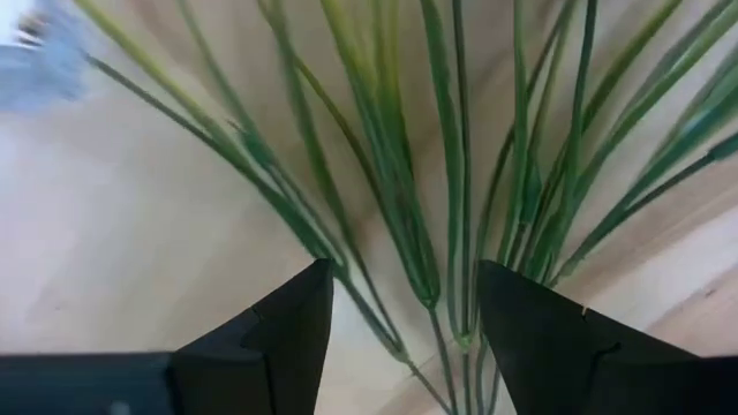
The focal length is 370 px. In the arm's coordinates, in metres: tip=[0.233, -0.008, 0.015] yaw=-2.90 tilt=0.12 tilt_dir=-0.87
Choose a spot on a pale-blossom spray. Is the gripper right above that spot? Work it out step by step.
Pale-blossom spray: pixel (381, 173)
Going straight down, the gripper lands at: (404, 244)
Error right in the image: about -0.008 m
Error up in the image: about 0.027 m
Image right, in the arm's axes = (cos(yaw), sin(yaw)) = (cos(-2.90), sin(-2.90)) = (-0.971, -0.239)
Image up, in the arm's axes = (-sin(yaw), cos(yaw)) = (0.239, -0.971)
Move = error right * image right + error up * image up = -0.008 * (-0.971, -0.239) + 0.027 * (0.239, -0.971) = (0.014, -0.024) m
New position = tip + move = (0.233, -0.008) + (0.014, -0.024) = (0.247, -0.032) m
Distance to move = sqrt(0.014^2 + (-0.024)^2) = 0.028 m
Lined up (within 0.02 m)? 0.028 >= 0.02, so no
